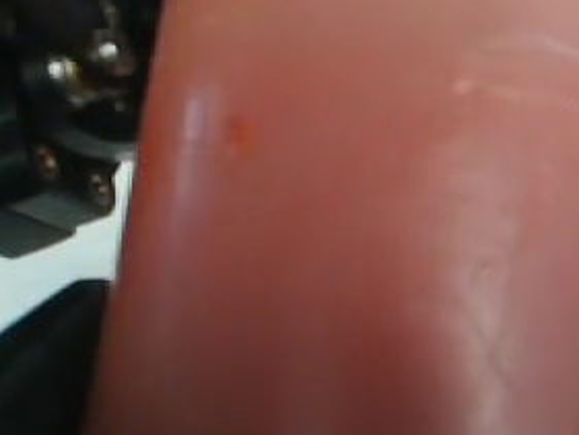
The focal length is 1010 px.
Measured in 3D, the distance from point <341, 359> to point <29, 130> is 6.2cm.
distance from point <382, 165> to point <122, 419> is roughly 3.0cm
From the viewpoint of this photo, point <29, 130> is 12.5cm away.
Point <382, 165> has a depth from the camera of 8.0cm.
